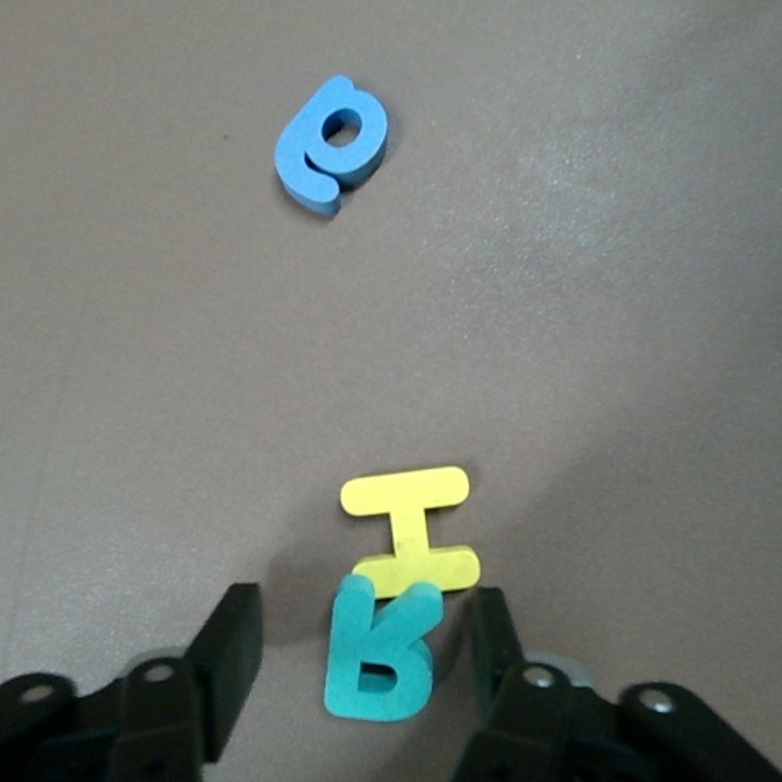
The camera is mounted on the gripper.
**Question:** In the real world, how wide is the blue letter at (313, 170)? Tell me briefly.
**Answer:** The true width of the blue letter at (313, 170) is 1.3 inches.

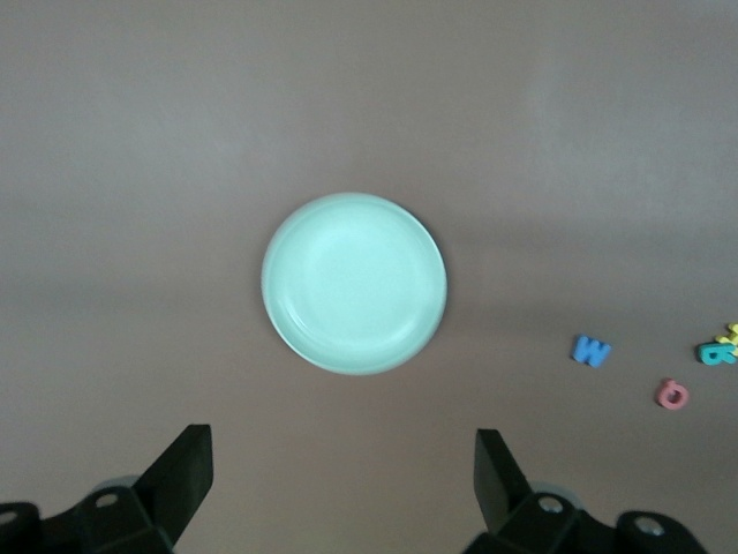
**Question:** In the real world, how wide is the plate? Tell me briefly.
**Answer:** The true width of the plate is 7.9 inches.

